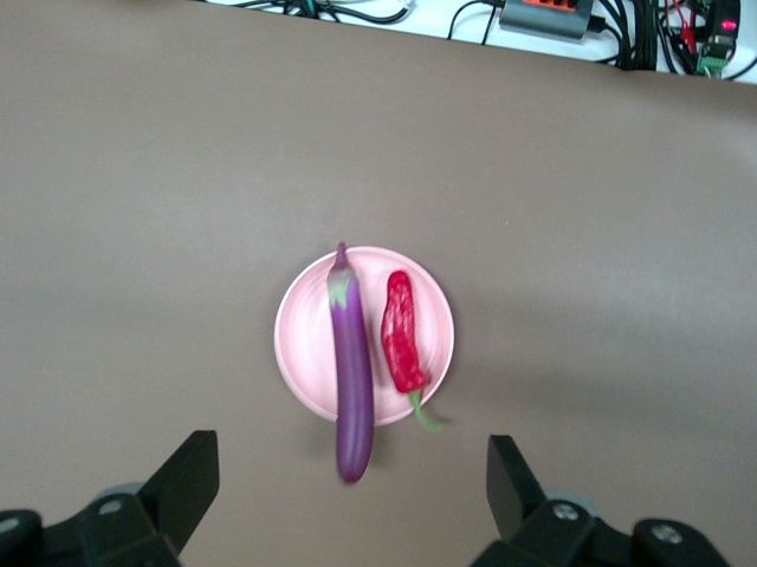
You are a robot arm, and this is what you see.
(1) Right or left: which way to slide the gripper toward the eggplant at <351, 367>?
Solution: left
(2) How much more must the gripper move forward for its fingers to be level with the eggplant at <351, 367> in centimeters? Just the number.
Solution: 31.3
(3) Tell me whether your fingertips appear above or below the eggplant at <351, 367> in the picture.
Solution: below
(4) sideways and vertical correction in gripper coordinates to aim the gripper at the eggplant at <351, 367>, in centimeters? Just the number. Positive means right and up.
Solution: [-2.2, -4.9]
